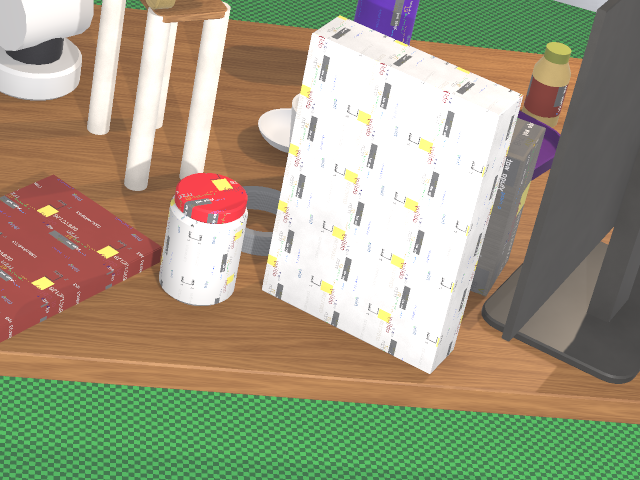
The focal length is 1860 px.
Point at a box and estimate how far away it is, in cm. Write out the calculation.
Location: (388, 191)
Opposite edges: (286, 167), (487, 222)
Size in pixels = sqrt((487 - 286)^2 + (222 - 167)^2) = 208 px
Physical size ≈ 20.0 cm
Distance from the camera = focal length * physical size / size in pixels = 1860 * 20.0 / 208 = 178.8 cm
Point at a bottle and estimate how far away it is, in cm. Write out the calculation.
Location: (549, 84)
Opposite edges: (531, 78), (566, 88)
Size in pixels = sqrt((566 - 531)^2 + (88 - 78)^2) = 36 px
Physical size ≈ 4.3 cm
Distance from the camera = focal length * physical size / size in pixels = 1860 * 4.3 / 36 = 222.2 cm
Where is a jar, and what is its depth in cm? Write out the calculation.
Location: (203, 239)
Opposite edges: (193, 305), (214, 174)
Size in pixels = sqrt((214 - 193)^2 + (305 - 174)^2) = 133 px
Physical size ≈ 13.0 cm
Distance from the camera = focal length * physical size / size in pixels = 1860 * 13.0 / 133 = 181.8 cm
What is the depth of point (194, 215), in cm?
176.6
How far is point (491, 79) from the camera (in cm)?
231.4
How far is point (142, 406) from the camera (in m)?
2.951
